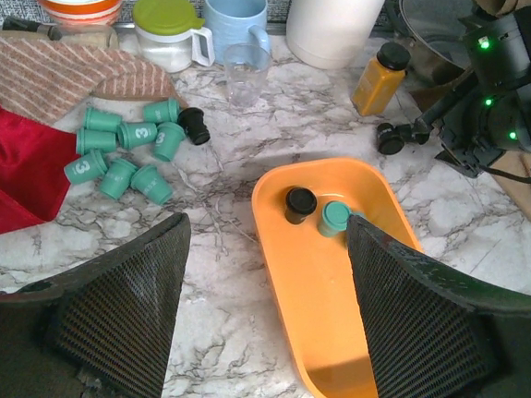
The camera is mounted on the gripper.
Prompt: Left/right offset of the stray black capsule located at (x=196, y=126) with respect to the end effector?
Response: 8.9 centimetres left

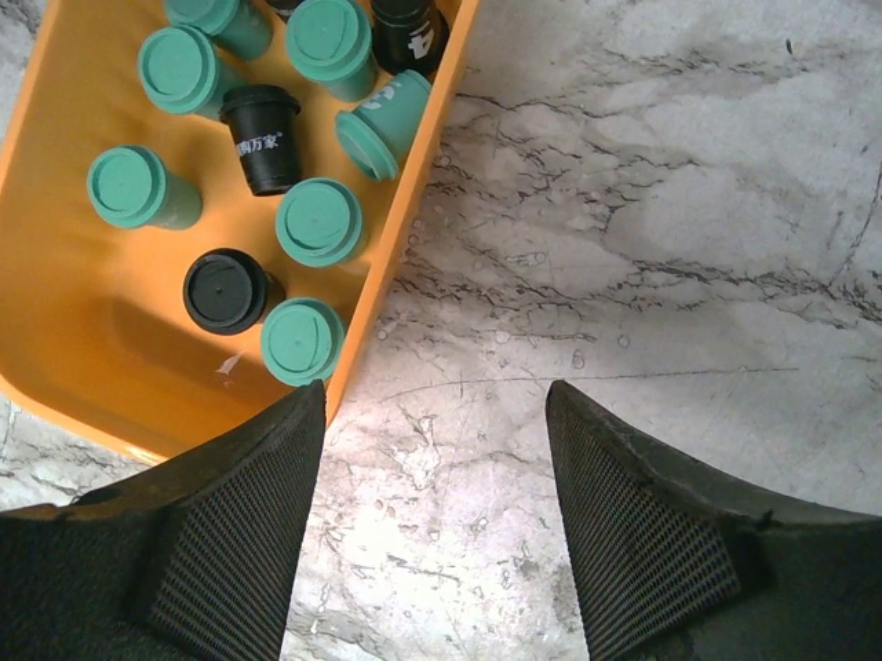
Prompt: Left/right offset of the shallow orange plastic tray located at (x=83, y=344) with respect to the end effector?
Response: 16.6 centimetres left

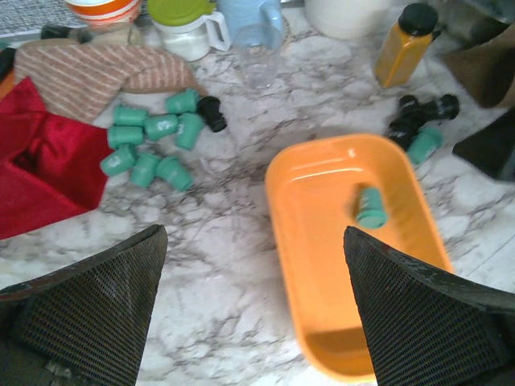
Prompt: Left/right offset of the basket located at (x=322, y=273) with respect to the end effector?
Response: 8.2 centimetres right

